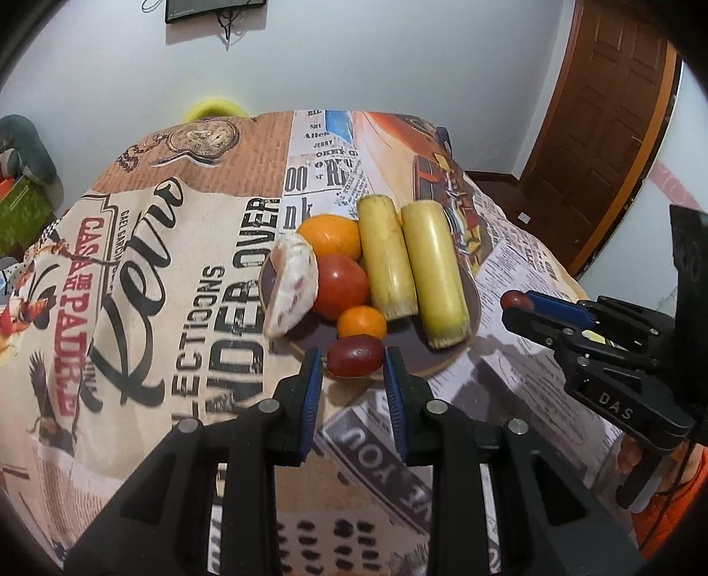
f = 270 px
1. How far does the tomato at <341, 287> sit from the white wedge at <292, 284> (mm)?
40 mm
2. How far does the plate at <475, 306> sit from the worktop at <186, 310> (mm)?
251 mm
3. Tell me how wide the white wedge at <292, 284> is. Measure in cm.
2.6 cm
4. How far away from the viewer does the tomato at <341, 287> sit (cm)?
18.8 cm
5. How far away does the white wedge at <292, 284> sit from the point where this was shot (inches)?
6.2 in
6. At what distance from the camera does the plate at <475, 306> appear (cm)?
22.3 cm
